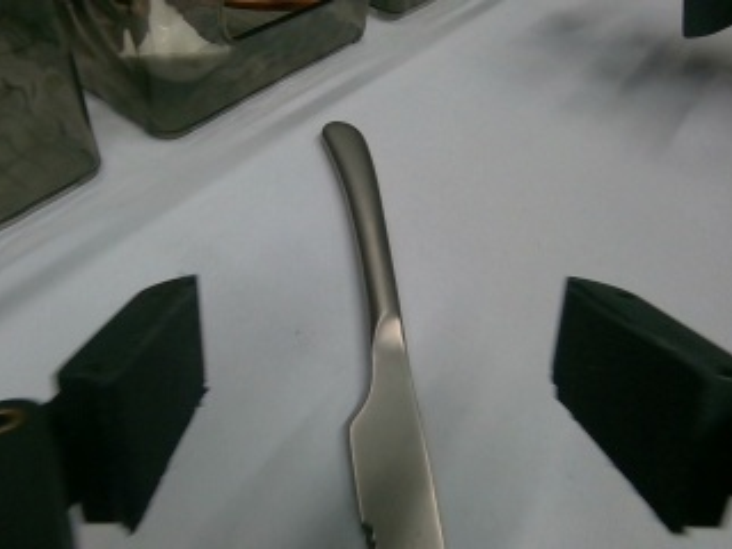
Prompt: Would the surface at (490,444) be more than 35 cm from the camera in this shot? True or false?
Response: False

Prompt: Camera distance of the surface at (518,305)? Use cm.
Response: 17.9 cm

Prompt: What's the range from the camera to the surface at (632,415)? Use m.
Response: 0.077 m

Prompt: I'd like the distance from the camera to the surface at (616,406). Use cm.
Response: 8.1 cm

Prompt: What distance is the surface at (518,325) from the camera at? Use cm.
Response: 17.3 cm

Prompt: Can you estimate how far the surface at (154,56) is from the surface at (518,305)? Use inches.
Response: 6.3 in

